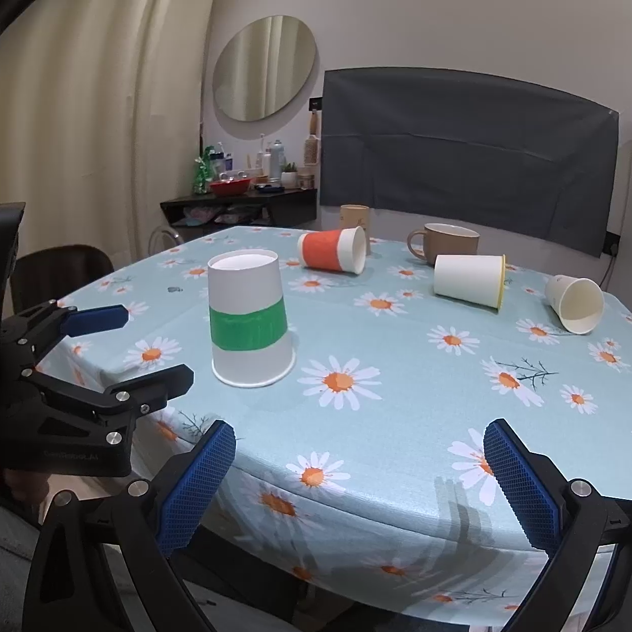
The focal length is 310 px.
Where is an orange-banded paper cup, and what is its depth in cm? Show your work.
Pixel: (329, 249)
Edges: (330, 270), (333, 230)
Apparent size = √((333 - 330)² + (270 - 230)²) = 40 px
Physical size ≈ 5.8 cm
Distance = focal length · physical size / apparent size = 310 · 5.8 / 40 = 45.0 cm
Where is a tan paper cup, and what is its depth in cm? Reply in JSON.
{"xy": [576, 299], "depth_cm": 33.5}
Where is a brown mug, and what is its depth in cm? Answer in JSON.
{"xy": [441, 238], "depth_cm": 47.4}
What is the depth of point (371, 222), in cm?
118.5
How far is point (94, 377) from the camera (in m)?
0.229
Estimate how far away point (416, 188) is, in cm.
105.5
